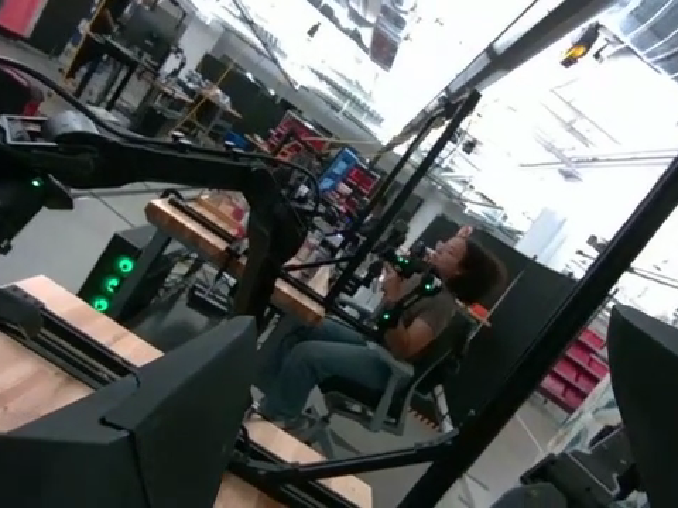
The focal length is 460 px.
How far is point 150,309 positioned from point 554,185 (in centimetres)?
425.5

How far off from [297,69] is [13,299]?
207.42 inches

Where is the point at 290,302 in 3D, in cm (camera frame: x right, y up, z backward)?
(-18.2, -18.5, -174.4)

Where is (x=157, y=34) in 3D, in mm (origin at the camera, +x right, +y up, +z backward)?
(-1982, 2406, -5092)

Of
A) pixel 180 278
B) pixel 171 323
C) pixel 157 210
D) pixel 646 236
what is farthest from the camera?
pixel 180 278

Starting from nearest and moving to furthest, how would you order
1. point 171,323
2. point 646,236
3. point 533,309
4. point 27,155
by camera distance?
1. point 27,155
2. point 646,236
3. point 171,323
4. point 533,309

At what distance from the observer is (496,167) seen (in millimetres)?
5042

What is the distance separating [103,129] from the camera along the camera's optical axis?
459 millimetres

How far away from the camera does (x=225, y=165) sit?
52.2 centimetres

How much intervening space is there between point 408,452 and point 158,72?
5.46 meters

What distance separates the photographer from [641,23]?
212.7 cm

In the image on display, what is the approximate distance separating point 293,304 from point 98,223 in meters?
2.24

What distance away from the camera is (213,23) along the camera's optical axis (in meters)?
5.20

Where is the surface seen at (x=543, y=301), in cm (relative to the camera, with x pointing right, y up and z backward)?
(176.4, -40.9, -386.1)

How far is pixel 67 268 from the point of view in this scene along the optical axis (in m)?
2.60

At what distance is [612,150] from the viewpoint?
13.304 feet

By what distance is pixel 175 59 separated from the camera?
17.148 ft

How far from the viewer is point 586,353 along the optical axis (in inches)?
233.86

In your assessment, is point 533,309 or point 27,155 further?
point 533,309

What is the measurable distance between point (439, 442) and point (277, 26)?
17.560ft

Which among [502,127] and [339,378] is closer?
[339,378]

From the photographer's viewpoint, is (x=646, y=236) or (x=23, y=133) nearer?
(x=23, y=133)

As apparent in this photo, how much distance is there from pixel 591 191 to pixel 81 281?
458.4 cm
